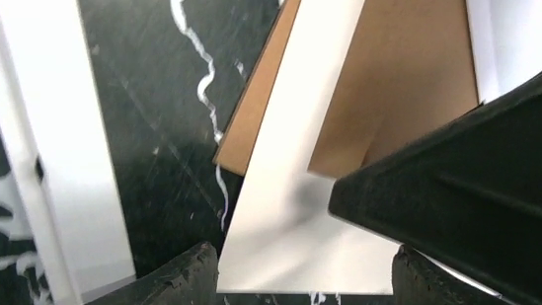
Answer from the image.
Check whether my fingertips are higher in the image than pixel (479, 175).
No.
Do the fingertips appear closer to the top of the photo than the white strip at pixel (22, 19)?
No.
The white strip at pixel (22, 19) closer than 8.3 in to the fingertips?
Yes.
